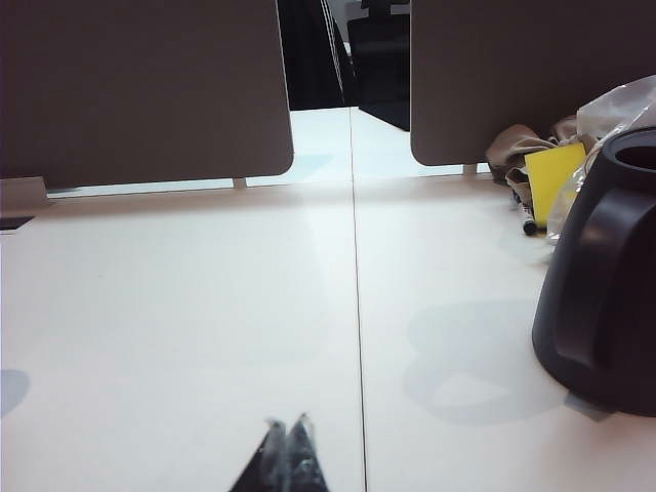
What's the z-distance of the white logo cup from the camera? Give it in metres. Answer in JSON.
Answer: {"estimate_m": null}
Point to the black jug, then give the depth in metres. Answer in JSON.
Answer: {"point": [605, 297], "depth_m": 0.279}
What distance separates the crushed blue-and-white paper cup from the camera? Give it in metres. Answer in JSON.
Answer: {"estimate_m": null}
